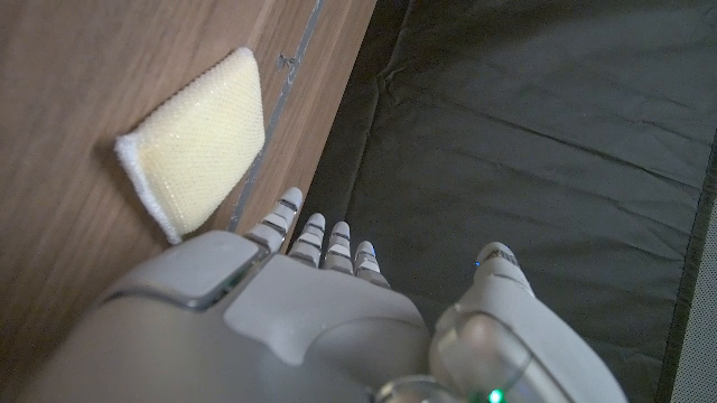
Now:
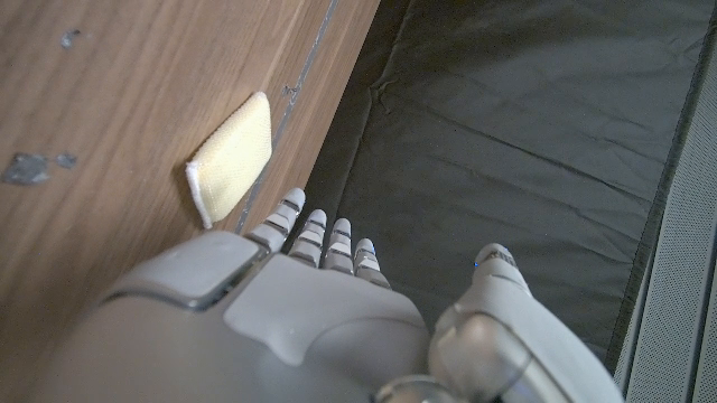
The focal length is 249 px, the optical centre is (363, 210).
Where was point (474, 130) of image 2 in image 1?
[495, 118]
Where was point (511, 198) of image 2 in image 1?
[541, 193]
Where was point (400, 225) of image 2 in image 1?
[417, 229]
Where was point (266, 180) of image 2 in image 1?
[260, 180]
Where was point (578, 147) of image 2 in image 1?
[613, 131]
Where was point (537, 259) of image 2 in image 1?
[574, 260]
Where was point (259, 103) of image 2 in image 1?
[243, 62]
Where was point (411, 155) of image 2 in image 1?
[426, 149]
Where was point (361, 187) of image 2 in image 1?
[371, 188]
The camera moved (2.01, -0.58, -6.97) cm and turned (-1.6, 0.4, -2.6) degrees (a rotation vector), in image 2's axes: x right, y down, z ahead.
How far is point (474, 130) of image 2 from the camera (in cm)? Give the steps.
In image 1: (495, 118)
Lens distortion: small, but non-square pixels can throw off triangulation
Estimated depth ~ 60.5 cm
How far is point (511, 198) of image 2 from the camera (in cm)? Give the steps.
In image 1: (541, 193)
Lens distortion: small
Without the rotation = (541, 193) rotated by (1.6, -0.4, 2.6) degrees = (539, 194)
Parallax in x = 539 - 511 = 28 px
Pixels from centre = 539 - 363 = 176 px
Depth = (focal length * move right - pixels from centre * move ahead) / parallax = (249 * 2.01 - 176 * (-6.97)) / 28 = (500.49 - (-1226.72)) / 28 = 1727.21 / 28 = 61.7 cm
